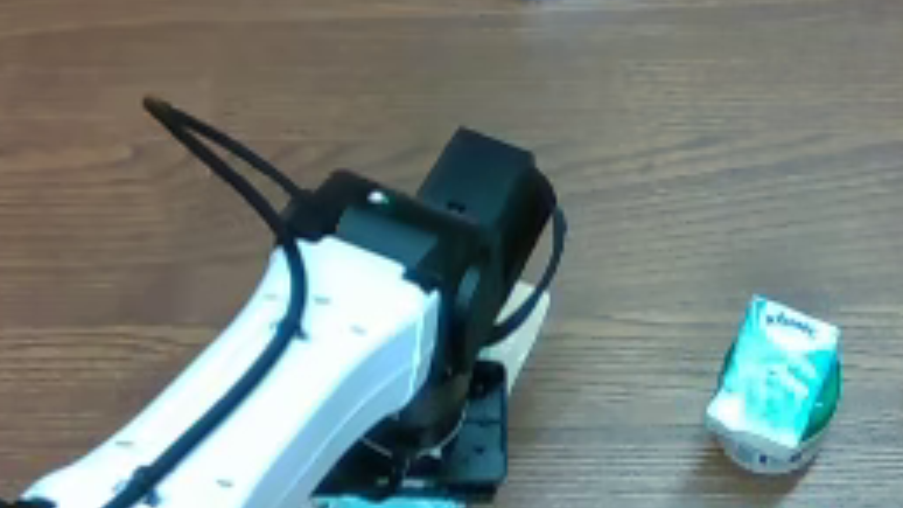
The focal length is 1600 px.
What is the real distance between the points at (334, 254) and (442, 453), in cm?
20.1
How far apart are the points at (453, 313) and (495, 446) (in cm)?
16.6
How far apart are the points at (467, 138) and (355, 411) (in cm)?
18.2
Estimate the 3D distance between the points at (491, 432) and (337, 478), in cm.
7.8
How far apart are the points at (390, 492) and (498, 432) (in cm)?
6.0
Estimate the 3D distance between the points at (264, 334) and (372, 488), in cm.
23.9
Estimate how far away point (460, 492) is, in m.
0.792
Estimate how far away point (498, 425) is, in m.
0.788
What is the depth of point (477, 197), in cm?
69.6
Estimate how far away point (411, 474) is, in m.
0.770
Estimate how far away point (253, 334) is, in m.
0.546
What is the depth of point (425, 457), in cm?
75.9
